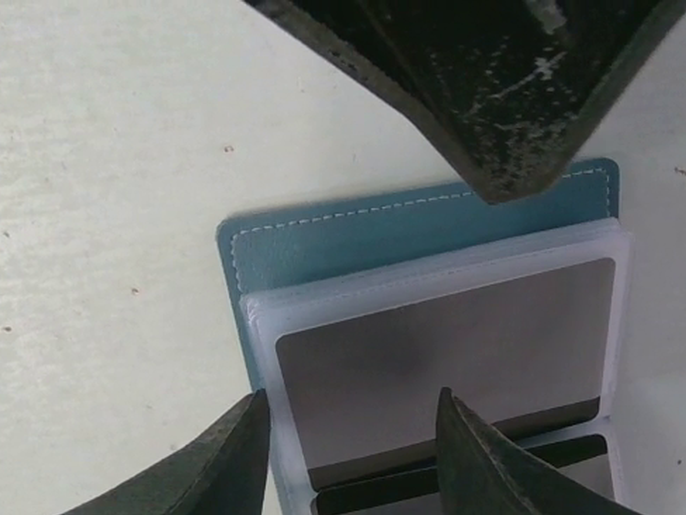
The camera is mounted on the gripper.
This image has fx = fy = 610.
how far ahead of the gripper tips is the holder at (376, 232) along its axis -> About 3.9 centimetres
